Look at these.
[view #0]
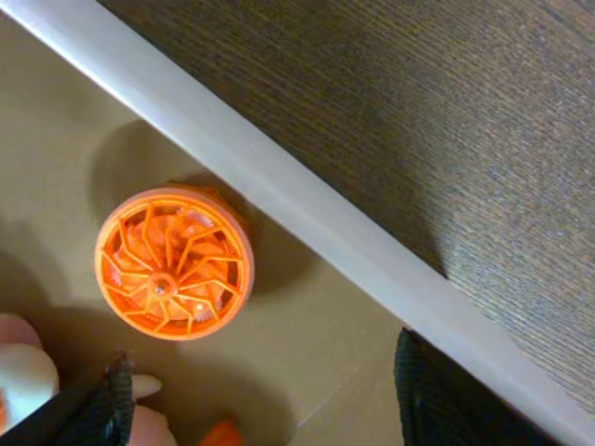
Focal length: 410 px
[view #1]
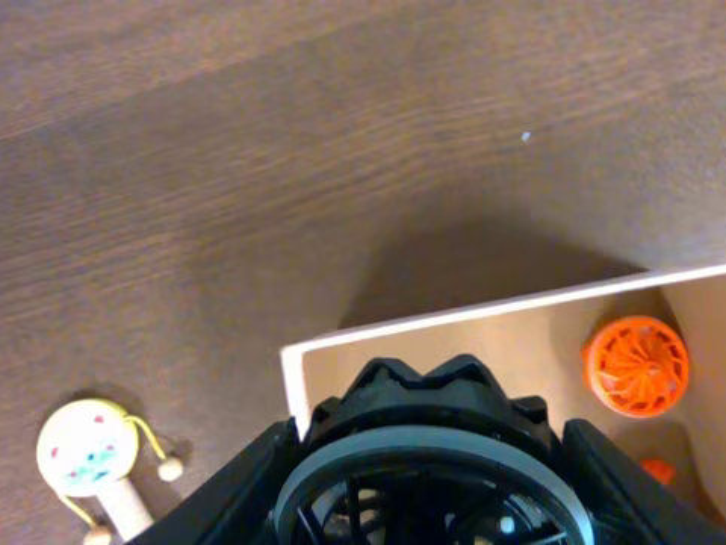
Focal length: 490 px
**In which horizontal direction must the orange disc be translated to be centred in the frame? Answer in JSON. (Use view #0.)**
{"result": "right"}

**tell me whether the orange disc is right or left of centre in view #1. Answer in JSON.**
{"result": "right"}

